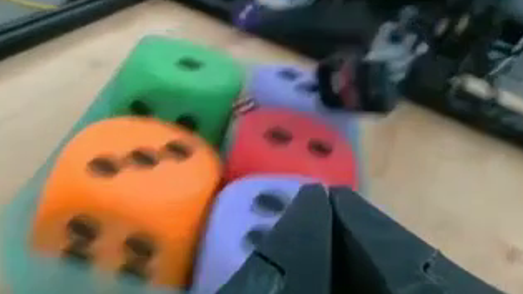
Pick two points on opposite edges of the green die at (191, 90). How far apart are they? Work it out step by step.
Physical size ≈ 8.2 cm
Edge pixels: (119, 68), (233, 103)
Size in the image = sqrt((233 - 119)^2 + (103 - 68)^2) = 119 px
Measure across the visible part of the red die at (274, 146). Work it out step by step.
Physical size ≈ 7.8 cm
Edge pixels: (231, 144), (351, 150)
Size in the image = sqrt((351 - 231)^2 + (150 - 144)^2) = 120 px
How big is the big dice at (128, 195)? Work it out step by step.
Physical size ≈ 7.7 cm
Edge pixels: (52, 171), (203, 220)
Size in the image = sqrt((203 - 52)^2 + (220 - 171)^2) = 159 px
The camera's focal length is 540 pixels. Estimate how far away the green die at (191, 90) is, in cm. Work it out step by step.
Distance from the camera = focal length * physical size / size in the image = 540 * 8.2 / 119 = 37.2 cm
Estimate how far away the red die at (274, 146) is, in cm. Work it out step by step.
Distance from the camera = focal length * physical size / size in the image = 540 * 7.8 / 120 = 35.1 cm
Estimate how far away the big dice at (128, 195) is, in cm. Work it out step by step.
Distance from the camera = focal length * physical size / size in the image = 540 * 7.7 / 159 = 26.2 cm
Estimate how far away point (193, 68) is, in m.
0.393
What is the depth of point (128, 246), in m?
0.254
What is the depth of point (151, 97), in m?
0.359
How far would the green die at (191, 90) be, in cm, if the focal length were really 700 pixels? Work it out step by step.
Distance from the camera = focal length * physical size / size in the image = 700 * 8.2 / 119 = 48.2 cm
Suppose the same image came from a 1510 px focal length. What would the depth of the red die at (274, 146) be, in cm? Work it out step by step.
Distance from the camera = focal length * physical size / size in the image = 1510 * 7.8 / 120 = 98.2 cm
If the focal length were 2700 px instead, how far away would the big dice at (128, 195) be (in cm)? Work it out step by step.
Distance from the camera = focal length * physical size / size in the image = 2700 * 7.7 / 159 = 130.8 cm
